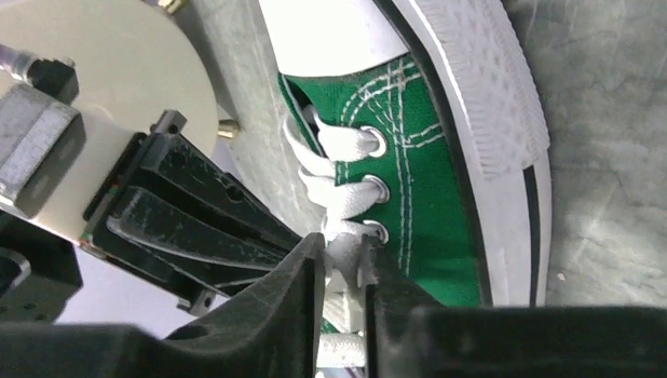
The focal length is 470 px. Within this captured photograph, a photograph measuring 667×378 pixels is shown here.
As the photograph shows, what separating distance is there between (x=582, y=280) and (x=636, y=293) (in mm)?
18

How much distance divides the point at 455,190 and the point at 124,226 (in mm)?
157

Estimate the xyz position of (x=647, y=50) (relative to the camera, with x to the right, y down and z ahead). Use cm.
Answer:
(6.2, -2.7, 8.8)

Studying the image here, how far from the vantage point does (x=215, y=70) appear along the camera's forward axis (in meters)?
0.517

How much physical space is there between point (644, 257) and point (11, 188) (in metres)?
0.206

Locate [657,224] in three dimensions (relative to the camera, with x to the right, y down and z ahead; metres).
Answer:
(0.075, 0.008, 0.104)

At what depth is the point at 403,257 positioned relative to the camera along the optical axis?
0.143 meters

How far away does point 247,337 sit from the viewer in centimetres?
6.7

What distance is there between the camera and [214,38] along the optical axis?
0.444m

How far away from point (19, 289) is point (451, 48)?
0.292 meters

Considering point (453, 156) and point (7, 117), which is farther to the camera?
point (7, 117)

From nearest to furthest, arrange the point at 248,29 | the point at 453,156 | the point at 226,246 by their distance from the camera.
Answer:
the point at 453,156
the point at 226,246
the point at 248,29

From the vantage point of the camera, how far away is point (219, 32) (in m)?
0.416

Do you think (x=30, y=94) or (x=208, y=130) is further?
(x=208, y=130)

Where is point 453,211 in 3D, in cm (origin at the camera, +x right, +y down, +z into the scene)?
(3.2, 0.6, 12.4)

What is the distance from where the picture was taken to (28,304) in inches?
11.51

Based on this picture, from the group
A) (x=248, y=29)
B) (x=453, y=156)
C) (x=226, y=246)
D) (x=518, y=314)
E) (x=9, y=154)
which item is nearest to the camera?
(x=518, y=314)

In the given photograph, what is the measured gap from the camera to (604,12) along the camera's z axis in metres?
0.092

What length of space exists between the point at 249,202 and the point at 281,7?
13.2 cm

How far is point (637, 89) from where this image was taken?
9.3cm

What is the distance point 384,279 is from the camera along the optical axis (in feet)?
0.327

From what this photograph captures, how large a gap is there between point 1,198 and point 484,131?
0.566 ft

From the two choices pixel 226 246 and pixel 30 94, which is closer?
pixel 30 94
